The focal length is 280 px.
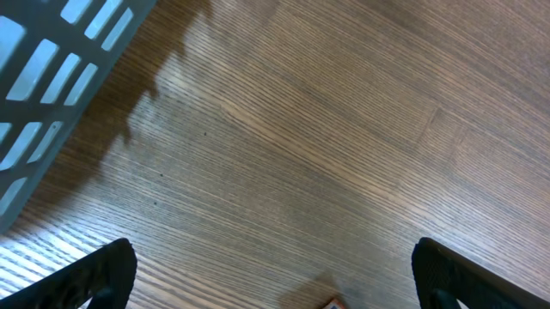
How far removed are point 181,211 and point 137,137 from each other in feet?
0.212

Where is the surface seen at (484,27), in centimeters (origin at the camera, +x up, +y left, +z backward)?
(11.7, -19.0, -25.2)

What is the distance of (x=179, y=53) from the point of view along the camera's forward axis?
20.9 cm

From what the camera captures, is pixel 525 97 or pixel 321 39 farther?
pixel 525 97

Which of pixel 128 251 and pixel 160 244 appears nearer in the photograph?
pixel 128 251

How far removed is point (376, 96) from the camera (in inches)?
9.36

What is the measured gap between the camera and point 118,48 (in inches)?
6.71

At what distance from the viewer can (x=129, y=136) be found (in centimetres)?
20.6

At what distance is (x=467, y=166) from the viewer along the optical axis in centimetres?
25.7

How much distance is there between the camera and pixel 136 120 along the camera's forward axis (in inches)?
8.13

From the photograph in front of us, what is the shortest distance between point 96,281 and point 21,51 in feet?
0.266

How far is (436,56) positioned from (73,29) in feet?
0.868

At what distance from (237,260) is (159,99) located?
14.0cm

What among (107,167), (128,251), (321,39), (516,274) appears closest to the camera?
(128,251)

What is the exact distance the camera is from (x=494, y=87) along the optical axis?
0.844ft

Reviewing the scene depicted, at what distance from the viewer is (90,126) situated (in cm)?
20.2

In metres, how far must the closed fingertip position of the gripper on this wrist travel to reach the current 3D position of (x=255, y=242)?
0.138

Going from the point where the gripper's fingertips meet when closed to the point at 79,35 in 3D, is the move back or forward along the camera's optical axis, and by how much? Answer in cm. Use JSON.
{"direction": "forward", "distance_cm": 2.6}

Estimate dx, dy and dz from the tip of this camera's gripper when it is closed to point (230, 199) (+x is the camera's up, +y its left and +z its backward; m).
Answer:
(-0.001, 0.035, -0.126)

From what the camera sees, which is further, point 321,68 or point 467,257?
point 467,257

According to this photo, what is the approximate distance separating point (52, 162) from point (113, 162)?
0.135 ft

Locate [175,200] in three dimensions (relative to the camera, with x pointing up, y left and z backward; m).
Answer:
(-0.035, 0.077, -0.215)

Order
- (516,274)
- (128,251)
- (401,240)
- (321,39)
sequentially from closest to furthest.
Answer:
1. (128,251)
2. (321,39)
3. (401,240)
4. (516,274)

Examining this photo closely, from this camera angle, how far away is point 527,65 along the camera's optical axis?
26.2cm

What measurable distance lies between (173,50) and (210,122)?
0.060m

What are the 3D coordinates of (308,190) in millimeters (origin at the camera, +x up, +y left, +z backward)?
(-30, -27, -232)

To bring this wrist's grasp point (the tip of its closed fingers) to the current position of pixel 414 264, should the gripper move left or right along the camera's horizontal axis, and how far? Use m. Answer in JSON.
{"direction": "right", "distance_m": 0.048}
